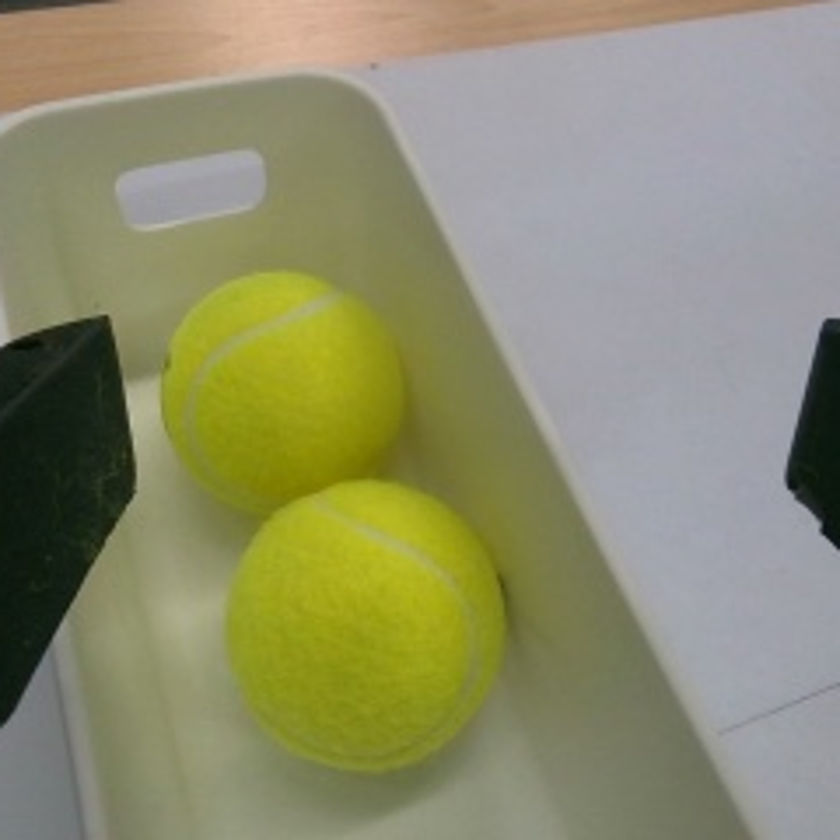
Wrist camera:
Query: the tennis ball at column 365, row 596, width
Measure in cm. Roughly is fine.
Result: 6 centimeters
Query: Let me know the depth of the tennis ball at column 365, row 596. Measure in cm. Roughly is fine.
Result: 16 centimeters
